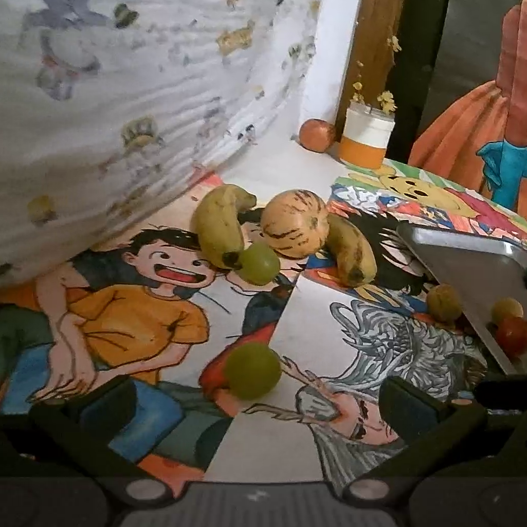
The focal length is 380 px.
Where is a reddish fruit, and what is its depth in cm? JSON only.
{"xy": [317, 134], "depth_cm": 61.1}
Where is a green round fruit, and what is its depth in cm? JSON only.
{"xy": [252, 371], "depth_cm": 16.6}
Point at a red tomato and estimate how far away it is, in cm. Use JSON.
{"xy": [513, 335], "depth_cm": 22.6}
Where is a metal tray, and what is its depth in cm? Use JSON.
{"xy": [454, 259], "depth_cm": 35.8}
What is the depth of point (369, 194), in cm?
46.4
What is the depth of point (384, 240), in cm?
36.0
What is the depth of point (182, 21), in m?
0.19
